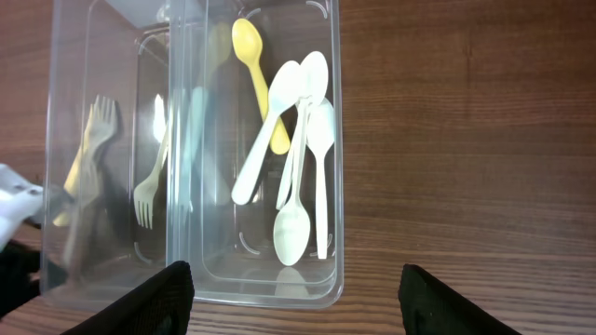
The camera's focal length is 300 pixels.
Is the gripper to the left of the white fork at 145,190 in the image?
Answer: Nope.
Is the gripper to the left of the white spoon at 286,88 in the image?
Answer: Nope.
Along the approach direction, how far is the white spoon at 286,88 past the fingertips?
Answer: Approximately 0.243 m.
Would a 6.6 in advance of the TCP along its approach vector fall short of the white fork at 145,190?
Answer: Yep.
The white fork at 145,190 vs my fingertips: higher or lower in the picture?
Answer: Higher.
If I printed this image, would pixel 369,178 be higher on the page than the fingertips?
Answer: Yep.
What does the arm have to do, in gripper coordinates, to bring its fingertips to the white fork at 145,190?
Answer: Left 0.171 m, then down 0.095 m, then forward 0.227 m.
